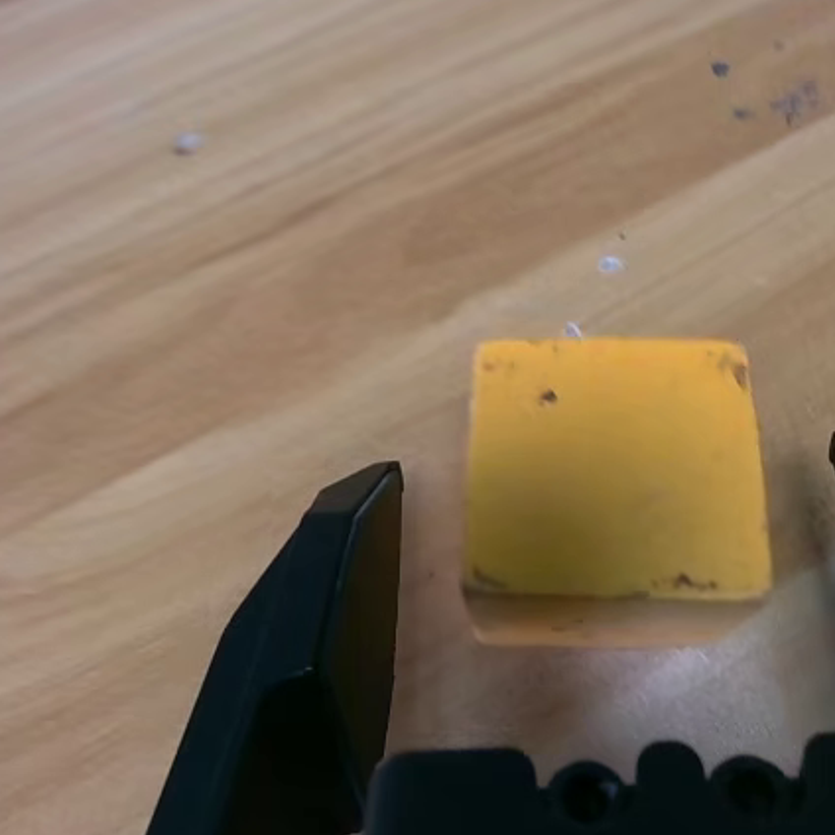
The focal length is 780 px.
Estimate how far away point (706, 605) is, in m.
0.10
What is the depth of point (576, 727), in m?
0.13
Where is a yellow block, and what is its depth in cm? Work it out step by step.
Position in the image: (617, 528)
Opposite edges: (467, 492), (763, 492)
Size in the image = 763 - 467 = 296 px
True size: about 4.0 cm
Distance = focal length * true size / size in the image = 780 * 4.0 / 296 = 10.5 cm
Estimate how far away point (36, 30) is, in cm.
19.2
